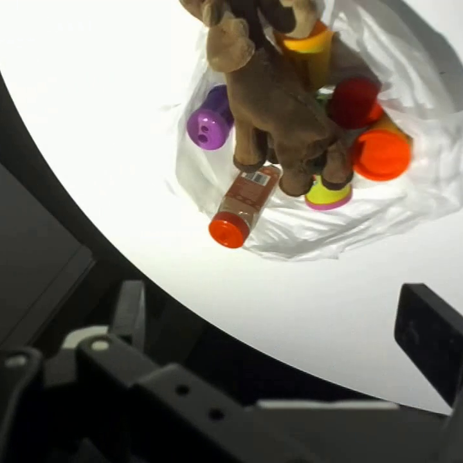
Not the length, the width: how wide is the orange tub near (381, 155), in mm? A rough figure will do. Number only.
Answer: 52
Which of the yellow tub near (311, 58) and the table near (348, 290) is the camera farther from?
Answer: table
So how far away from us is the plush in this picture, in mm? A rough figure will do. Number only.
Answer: 360
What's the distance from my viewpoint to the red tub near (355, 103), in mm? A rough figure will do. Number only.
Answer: 404
